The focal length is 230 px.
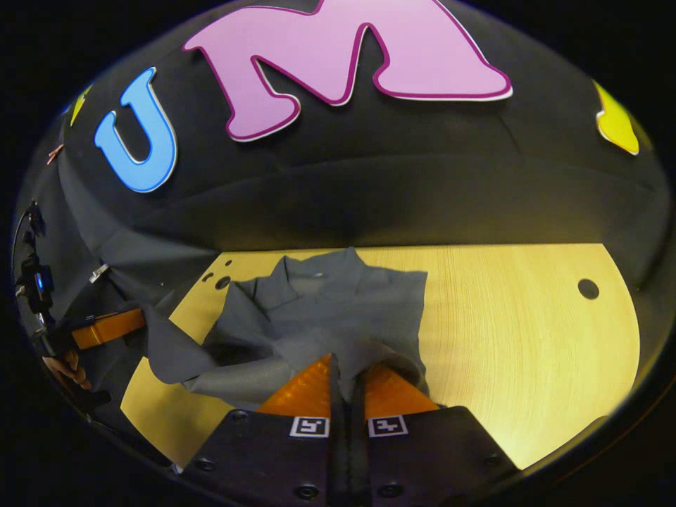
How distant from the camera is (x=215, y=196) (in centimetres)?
38.5

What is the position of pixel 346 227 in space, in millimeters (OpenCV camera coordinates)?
(16, -54, 411)

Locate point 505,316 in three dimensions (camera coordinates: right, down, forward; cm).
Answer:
(26.2, 11.1, 27.0)

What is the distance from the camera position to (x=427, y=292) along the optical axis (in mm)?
368

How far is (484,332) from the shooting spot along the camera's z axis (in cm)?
26.8

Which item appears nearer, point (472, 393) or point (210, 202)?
point (472, 393)

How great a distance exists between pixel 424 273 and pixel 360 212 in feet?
0.543

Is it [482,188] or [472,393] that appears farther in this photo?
[482,188]

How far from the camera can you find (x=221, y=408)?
25.3cm

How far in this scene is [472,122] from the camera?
0.182 metres

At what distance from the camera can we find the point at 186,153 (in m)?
0.287

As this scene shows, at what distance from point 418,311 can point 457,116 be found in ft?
1.034

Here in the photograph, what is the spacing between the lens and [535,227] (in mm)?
293

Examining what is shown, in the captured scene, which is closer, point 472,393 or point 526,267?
point 472,393

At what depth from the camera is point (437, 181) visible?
0.275 meters

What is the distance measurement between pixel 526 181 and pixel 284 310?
1.593ft

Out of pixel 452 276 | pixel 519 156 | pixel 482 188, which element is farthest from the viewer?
pixel 452 276

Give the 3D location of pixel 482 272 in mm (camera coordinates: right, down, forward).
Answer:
(265, 39, 354)

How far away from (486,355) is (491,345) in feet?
0.064

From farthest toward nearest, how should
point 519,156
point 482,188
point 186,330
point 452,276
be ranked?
point 186,330 > point 452,276 > point 482,188 > point 519,156

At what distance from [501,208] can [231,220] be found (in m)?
0.524

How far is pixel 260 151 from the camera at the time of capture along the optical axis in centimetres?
27.6

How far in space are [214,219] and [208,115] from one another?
0.292 metres
